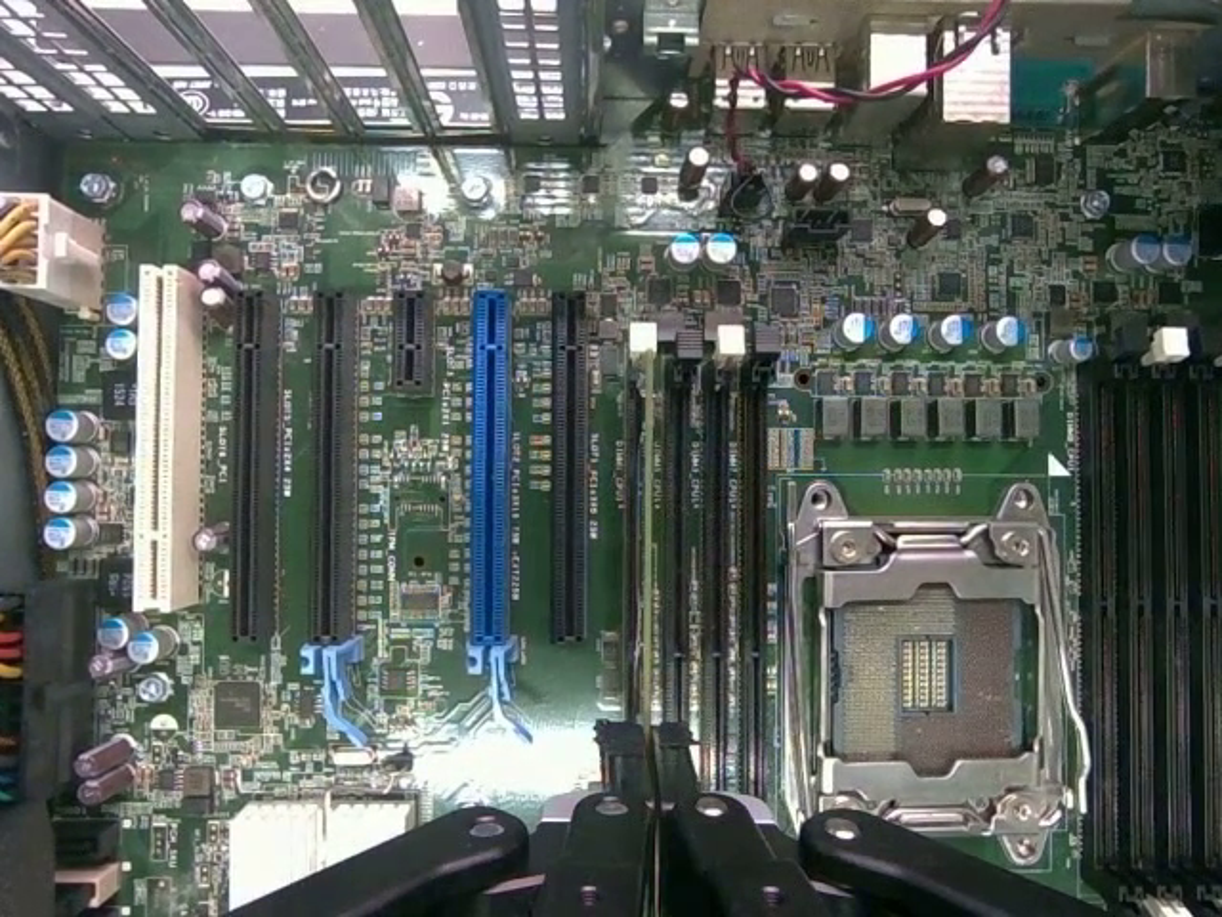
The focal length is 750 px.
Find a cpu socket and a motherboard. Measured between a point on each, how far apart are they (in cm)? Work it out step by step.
Cpu socket: pixel (930, 715), depth ~ 20.2 cm
Motherboard: pixel (499, 457), depth ~ 19.9 cm
Offset in the image plane ~ 13.5 cm
Depth offset = 20.2 - 19.9 = 0.3 cm
Distance = sqrt(offset in the image plane**2 + depth offset**2) = sqrt(13.5**2 + 0.3**2) = 13.5 cm
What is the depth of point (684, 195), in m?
0.207
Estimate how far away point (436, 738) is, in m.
0.200
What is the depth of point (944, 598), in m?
0.202
